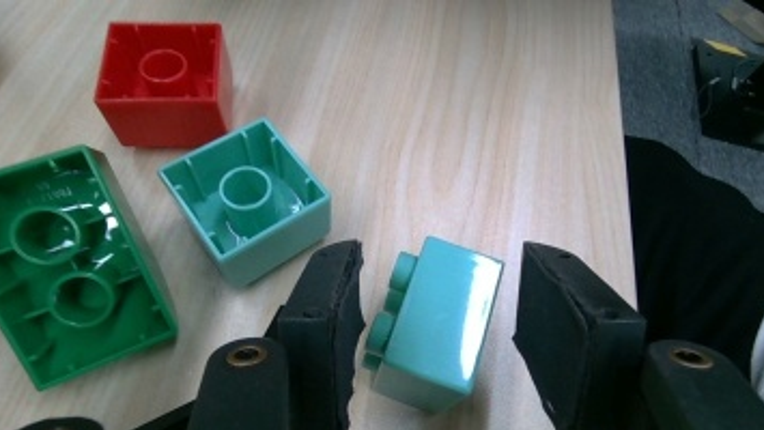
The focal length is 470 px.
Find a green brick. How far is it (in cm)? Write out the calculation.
Pixel: (54, 263)
Edge pixels: (9, 165), (105, 365)
Size in the image = √((105 - 9)² + (365 - 165)²) = 222 px
Real size ≈ 4.8 cm
Distance = focal length · real size / size in the image = 470 · 4.8 / 222 = 10.2 cm
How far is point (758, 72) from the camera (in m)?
1.109
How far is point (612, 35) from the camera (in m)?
0.200
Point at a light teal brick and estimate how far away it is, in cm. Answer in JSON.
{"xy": [435, 321], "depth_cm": 10.0}
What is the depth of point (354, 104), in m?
0.164
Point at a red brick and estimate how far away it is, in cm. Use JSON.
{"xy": [166, 82], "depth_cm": 13.1}
